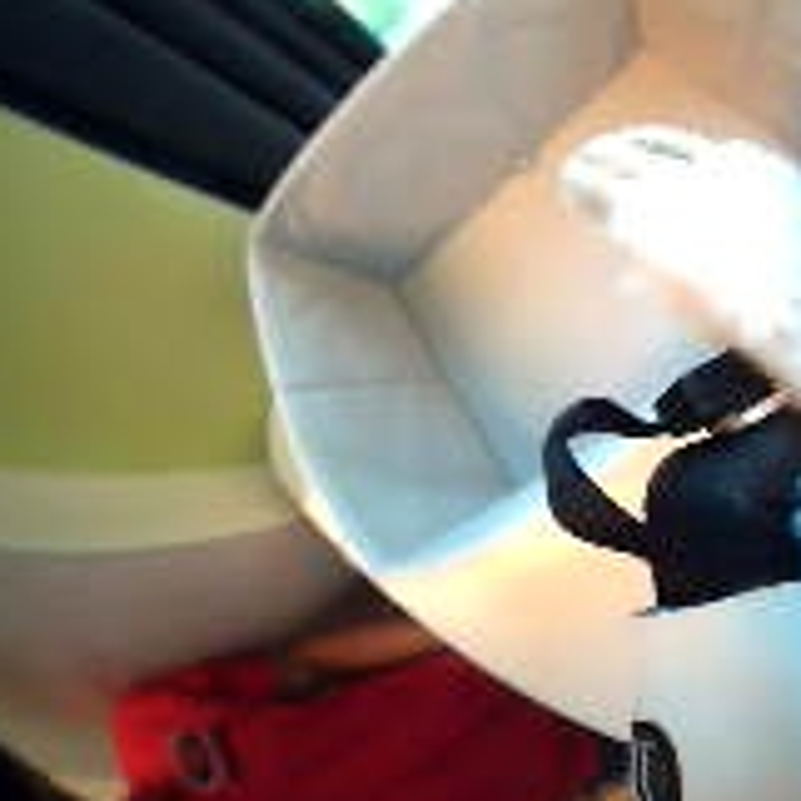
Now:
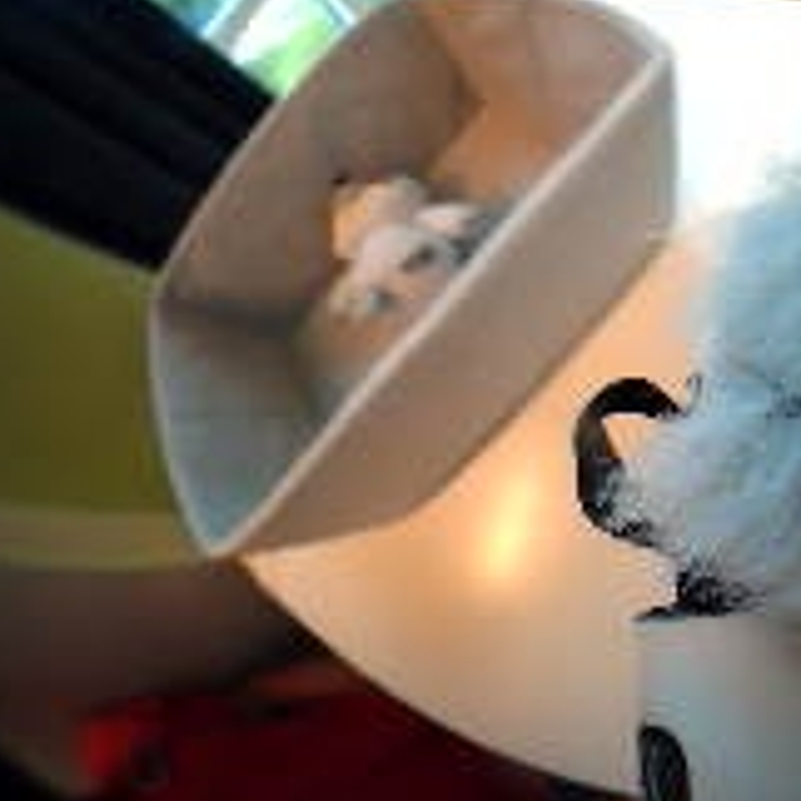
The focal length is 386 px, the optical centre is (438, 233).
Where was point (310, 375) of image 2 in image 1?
[437, 336]
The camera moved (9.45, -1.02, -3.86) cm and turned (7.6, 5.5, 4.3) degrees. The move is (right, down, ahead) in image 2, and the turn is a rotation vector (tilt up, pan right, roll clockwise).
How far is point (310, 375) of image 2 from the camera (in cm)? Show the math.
Same point in image 1: (437, 336)
Lens distortion: too large to triangulate
Depth ≈ 36.3 cm
